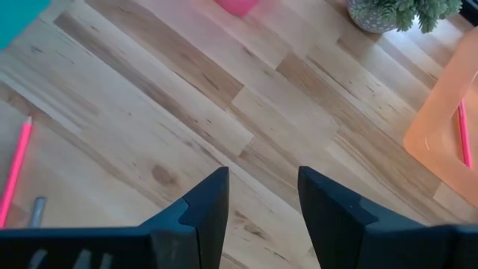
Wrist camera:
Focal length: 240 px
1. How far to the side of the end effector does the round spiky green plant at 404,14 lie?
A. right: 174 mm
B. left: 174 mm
A.
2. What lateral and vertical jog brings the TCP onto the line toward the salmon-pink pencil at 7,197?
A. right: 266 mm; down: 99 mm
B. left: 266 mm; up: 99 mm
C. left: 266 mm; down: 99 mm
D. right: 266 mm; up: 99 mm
C.
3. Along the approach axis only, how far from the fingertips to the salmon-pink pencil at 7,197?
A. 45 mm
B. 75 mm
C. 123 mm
C.
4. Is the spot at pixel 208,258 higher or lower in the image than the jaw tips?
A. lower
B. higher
A.
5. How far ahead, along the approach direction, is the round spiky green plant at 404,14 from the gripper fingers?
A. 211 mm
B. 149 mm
A.
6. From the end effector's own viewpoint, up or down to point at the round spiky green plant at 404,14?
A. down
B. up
B.
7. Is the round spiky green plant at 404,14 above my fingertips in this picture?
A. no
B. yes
B.
